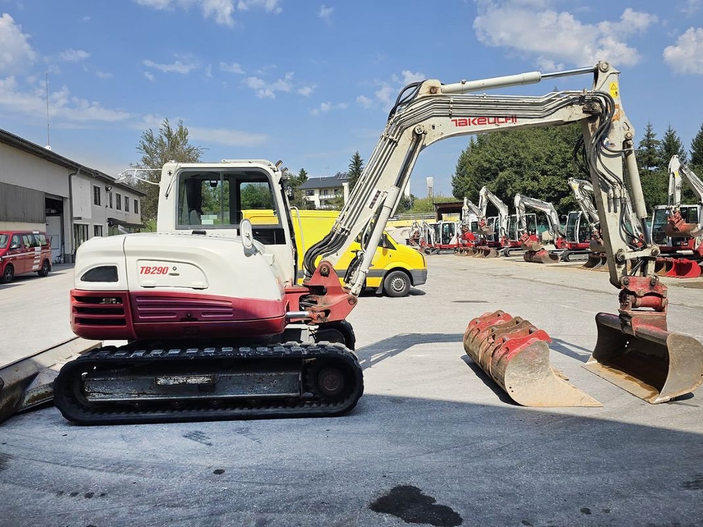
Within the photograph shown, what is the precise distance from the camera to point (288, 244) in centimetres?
700

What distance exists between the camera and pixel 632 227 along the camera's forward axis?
689cm

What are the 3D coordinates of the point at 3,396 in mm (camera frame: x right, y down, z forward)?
(-3342, 1276, 5424)

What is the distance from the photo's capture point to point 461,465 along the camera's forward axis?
4.35m

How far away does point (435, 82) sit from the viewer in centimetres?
679

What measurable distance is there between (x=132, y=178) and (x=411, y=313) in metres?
7.20

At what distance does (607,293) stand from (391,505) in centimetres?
1433

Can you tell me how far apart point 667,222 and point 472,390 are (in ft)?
64.5

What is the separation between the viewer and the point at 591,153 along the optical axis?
698 cm

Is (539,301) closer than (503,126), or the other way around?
(503,126)

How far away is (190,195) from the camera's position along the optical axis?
6.76 meters

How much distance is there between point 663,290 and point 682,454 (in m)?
2.49

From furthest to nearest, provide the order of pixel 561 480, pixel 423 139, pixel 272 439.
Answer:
pixel 423 139
pixel 272 439
pixel 561 480

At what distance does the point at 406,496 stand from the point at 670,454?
7.44 ft

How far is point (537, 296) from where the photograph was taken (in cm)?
1574

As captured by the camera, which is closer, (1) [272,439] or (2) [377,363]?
(1) [272,439]

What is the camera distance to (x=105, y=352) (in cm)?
545

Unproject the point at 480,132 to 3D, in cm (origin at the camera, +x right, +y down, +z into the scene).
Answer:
(153, -155, 670)

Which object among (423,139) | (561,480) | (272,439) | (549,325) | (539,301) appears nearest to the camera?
(561,480)

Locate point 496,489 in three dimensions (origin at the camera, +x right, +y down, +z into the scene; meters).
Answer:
(1.01, 1.58, 3.94)

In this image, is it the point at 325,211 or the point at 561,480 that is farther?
the point at 325,211

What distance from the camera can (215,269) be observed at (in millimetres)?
5284

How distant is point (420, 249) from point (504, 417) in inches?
1601
